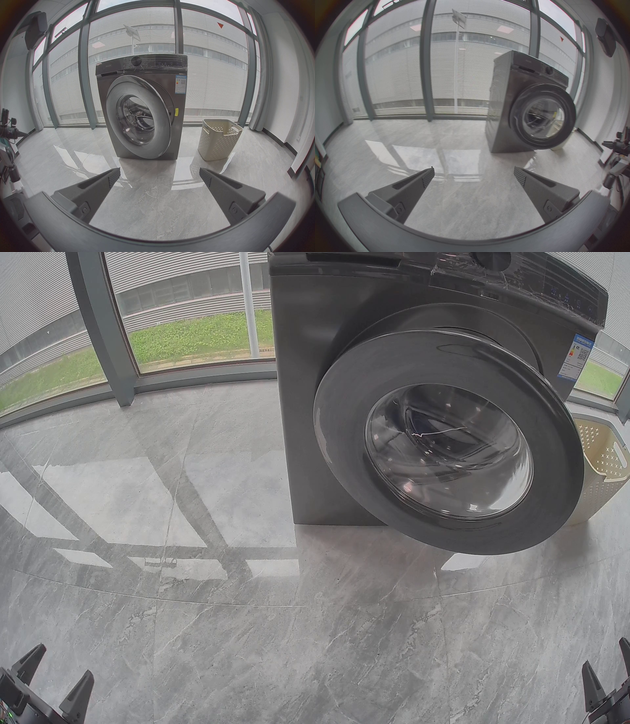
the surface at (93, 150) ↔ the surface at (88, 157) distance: 0.121 meters
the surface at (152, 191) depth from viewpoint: 0.511 meters
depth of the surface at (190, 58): 0.938 meters
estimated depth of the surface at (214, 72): 1.017 meters
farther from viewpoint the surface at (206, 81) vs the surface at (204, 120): the surface at (206, 81)
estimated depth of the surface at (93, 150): 0.856 meters
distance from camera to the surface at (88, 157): 0.748 meters
